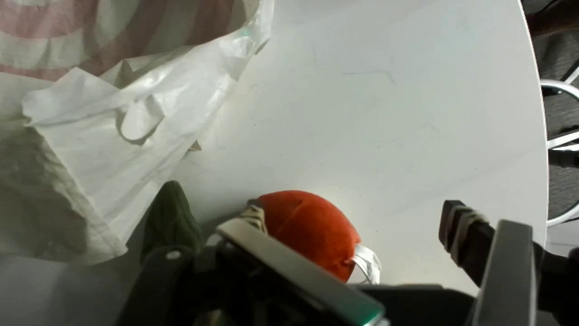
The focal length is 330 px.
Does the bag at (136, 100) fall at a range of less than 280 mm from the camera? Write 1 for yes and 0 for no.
1
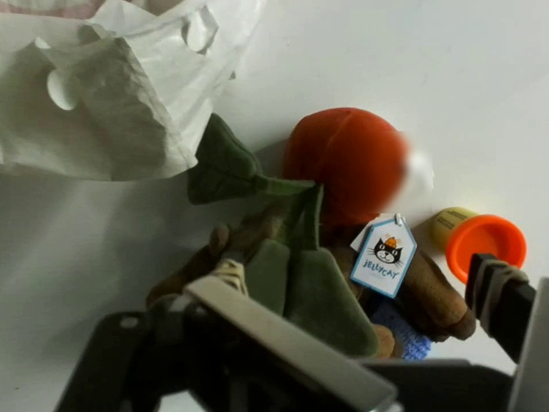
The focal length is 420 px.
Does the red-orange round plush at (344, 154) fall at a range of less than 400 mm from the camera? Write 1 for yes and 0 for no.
1
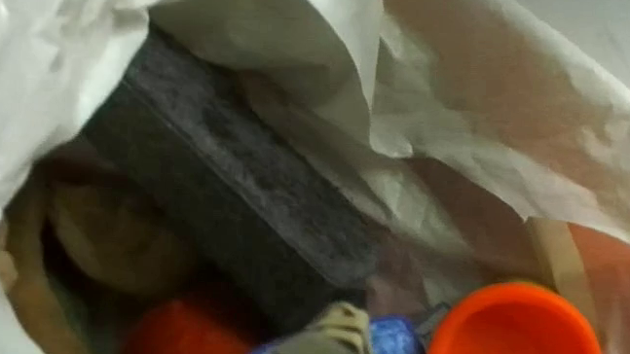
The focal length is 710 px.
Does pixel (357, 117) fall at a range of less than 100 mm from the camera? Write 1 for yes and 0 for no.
0
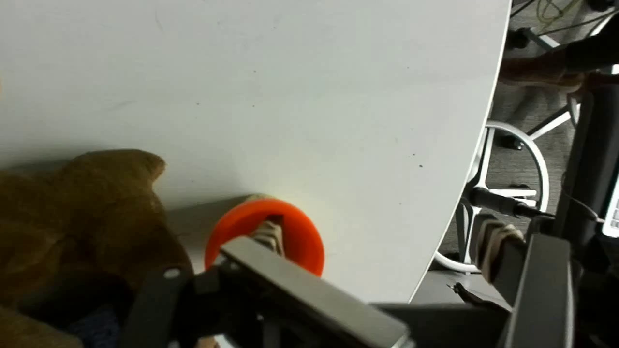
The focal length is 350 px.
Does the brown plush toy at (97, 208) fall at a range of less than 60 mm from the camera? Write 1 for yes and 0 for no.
0
